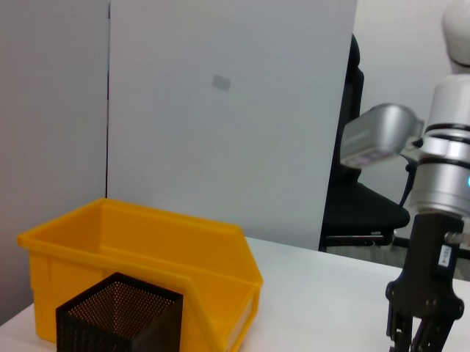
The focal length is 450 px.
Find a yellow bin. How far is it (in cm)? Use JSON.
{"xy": [198, 258], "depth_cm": 52.5}
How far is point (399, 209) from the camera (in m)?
2.09
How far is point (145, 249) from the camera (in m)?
0.55
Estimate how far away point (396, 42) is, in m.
2.37
